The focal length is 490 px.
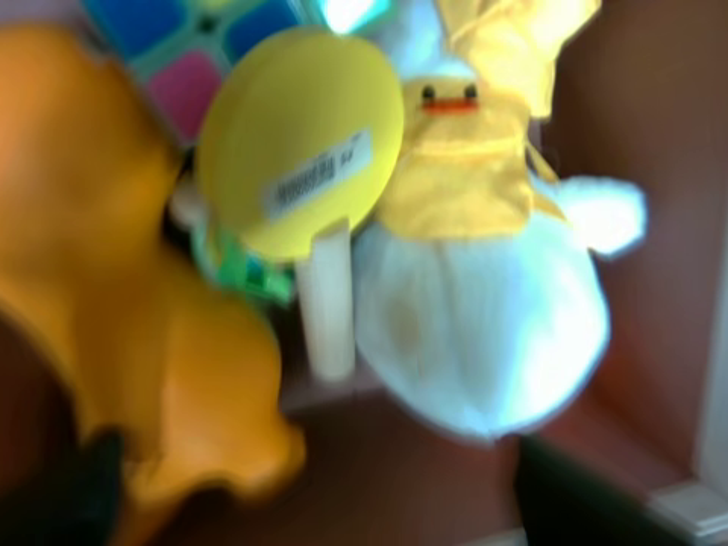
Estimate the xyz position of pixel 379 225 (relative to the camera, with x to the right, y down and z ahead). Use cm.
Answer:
(0.4, -1.2, 12.4)

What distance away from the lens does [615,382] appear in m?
0.169

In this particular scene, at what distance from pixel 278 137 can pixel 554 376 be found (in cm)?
8.7

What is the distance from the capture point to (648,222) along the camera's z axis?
13.8cm

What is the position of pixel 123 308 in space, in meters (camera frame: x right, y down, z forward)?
(-0.057, 0.008, 0.112)

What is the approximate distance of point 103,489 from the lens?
81 mm

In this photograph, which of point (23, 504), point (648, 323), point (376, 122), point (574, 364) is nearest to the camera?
point (23, 504)

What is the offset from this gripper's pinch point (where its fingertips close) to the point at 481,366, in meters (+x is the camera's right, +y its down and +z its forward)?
(0.037, -0.012, 0.024)

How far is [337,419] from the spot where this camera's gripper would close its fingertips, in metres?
0.103

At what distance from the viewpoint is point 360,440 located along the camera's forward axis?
18.5 centimetres

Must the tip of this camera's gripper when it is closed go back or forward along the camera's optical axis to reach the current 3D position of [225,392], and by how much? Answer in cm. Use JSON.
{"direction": "forward", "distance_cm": 3.3}

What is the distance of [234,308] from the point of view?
132 mm

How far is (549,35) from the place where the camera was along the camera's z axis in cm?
12.2

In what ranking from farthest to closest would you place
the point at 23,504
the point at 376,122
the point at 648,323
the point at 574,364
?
the point at 648,323 > the point at 574,364 > the point at 376,122 > the point at 23,504

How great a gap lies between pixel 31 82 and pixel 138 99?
0.021m

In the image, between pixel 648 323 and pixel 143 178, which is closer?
pixel 143 178

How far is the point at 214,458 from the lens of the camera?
5.18 inches

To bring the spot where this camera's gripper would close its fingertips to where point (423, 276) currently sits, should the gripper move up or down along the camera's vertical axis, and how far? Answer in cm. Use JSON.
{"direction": "up", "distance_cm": 3.3}

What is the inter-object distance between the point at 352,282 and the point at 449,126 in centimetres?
4.5

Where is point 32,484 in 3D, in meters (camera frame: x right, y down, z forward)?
(-0.046, 0.030, 0.064)

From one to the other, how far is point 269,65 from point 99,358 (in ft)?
0.251

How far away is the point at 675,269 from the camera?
0.437 ft

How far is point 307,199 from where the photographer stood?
0.334 ft

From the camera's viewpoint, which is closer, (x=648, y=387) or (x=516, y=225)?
(x=516, y=225)

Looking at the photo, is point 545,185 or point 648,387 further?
point 648,387

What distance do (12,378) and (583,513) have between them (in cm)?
15.0

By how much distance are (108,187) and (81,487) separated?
62 millimetres
